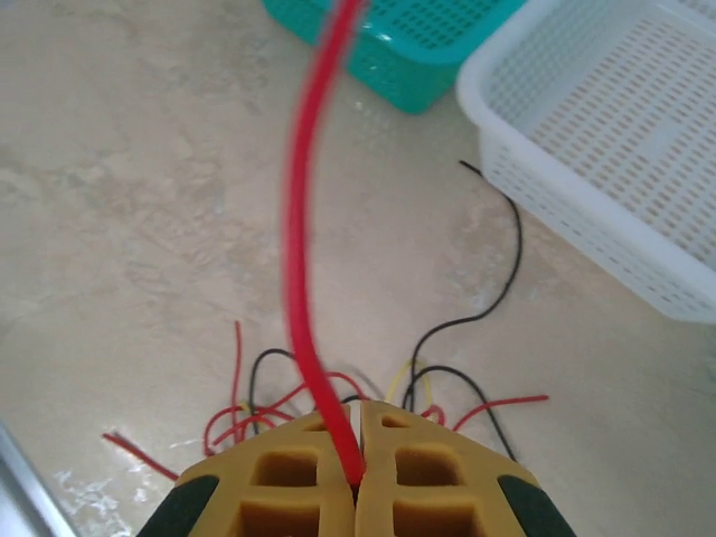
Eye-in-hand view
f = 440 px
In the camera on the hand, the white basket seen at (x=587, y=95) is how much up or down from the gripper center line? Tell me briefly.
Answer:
Just 32 millimeters up.
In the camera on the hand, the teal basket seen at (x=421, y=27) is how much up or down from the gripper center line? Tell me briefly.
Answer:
Just 88 millimeters up.
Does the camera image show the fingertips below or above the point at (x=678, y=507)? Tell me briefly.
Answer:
The fingertips appear above the point at (x=678, y=507) in the camera image.
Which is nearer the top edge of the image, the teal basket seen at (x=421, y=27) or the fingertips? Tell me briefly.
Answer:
The teal basket seen at (x=421, y=27) is closer to the top edge than the fingertips.
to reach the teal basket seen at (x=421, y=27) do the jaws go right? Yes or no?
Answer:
yes
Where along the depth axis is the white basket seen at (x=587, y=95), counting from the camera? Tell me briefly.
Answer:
About 396 millimeters.
